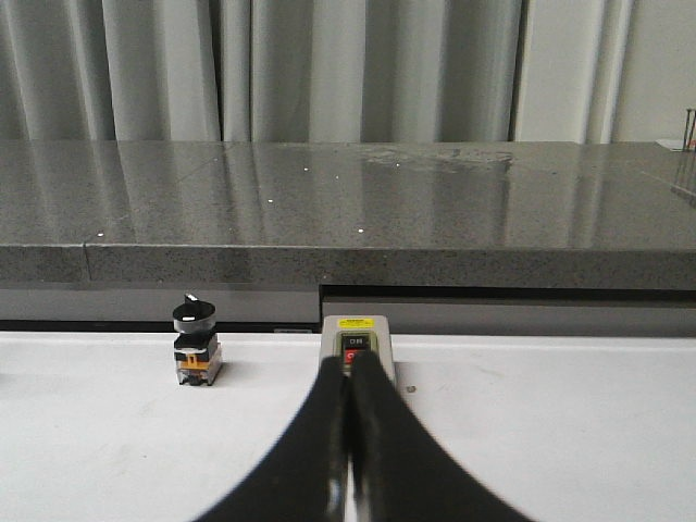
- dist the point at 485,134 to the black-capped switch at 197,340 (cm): 85.9
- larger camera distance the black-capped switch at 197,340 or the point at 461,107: point at 461,107
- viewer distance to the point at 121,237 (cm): 53.8
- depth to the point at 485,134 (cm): 112.7
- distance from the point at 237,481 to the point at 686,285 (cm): 43.2
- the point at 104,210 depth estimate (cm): 63.4
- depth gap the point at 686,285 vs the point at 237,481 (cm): 14.2
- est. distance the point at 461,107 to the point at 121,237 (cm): 80.4
